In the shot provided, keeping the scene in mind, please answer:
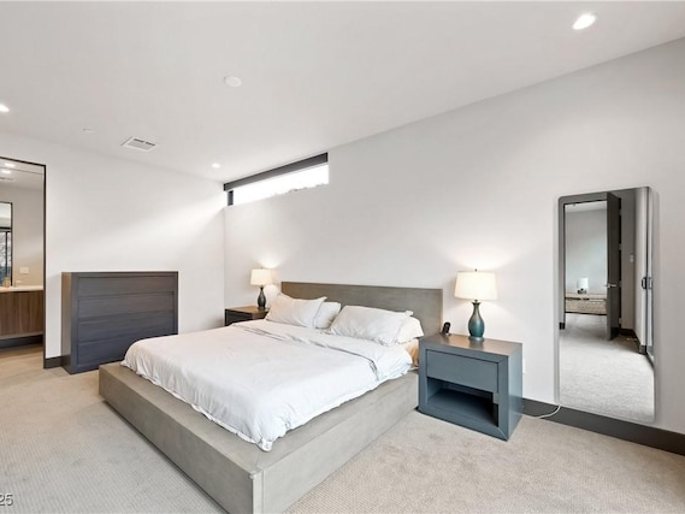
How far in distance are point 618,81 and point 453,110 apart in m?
1.24

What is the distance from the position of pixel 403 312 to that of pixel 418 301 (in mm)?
198

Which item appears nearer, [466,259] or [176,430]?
[176,430]

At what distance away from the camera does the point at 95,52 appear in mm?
2291

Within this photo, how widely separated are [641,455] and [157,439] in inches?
128

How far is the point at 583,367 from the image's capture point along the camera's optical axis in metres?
2.71

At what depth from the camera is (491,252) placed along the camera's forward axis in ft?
10.1

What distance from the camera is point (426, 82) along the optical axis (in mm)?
2817

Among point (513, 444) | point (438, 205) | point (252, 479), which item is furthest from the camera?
point (438, 205)

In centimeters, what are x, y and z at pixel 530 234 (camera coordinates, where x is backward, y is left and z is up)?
(-290, -161, 20)

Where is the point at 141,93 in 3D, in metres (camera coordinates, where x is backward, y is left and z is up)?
(-2.86, 1.80, 1.46)

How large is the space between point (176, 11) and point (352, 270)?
2.91 metres

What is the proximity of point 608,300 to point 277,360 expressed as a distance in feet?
8.72

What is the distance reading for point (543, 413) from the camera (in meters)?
2.81

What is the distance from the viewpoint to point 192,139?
3.91m

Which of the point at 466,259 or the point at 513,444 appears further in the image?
the point at 466,259

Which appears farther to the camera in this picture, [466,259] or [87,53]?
[466,259]

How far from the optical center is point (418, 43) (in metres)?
2.32

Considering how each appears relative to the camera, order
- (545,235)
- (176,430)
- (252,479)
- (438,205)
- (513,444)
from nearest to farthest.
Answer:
(252,479) < (176,430) < (513,444) < (545,235) < (438,205)

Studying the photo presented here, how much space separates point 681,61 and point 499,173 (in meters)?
1.29

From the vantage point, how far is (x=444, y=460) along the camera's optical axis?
2193 millimetres

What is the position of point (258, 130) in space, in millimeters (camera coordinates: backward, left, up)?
(-3698, 967, 1436)

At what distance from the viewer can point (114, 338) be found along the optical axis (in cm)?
409
